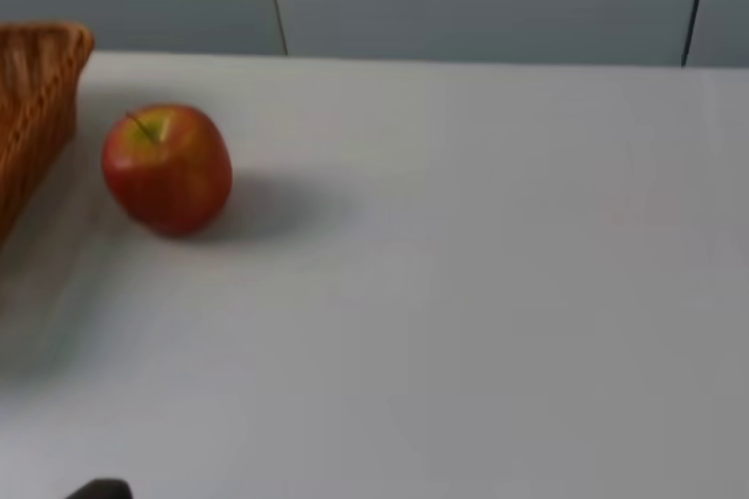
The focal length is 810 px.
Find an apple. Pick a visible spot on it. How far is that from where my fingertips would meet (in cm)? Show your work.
Where the fingertips would meet: at (445, 492), depth ≈ 12.0 cm
Apple: at (166, 169), depth ≈ 50.2 cm
Forward = object depth - fingertip depth = 50.2 - 12.0 = 38.2 cm
Right of the fingertips ≈ -16.4 cm
Down from the fingertips ≈ -10.4 cm
Distance = √(forward² + right² + down²) = √(38.2² + (-16.4)² + (-10.4)²) = 42.9 cm
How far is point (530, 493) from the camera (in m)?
0.411
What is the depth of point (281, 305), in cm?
49.9
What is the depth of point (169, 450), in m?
0.434
